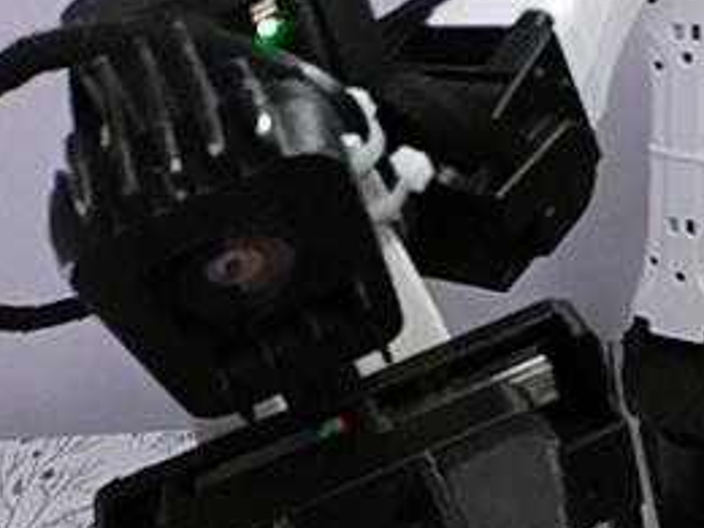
Out of pixel 199,6 and pixel 14,513, the one further from the camera is pixel 14,513.
Out of pixel 144,31 and pixel 134,388, the one further from the camera is pixel 134,388.
Out of pixel 445,171 and pixel 125,74, the one further from the camera is pixel 445,171.
The 3D distance between pixel 14,513 and pixel 215,215 comes to 71.9 cm.
Pixel 215,215 has a depth from the camera of 10.0 cm.
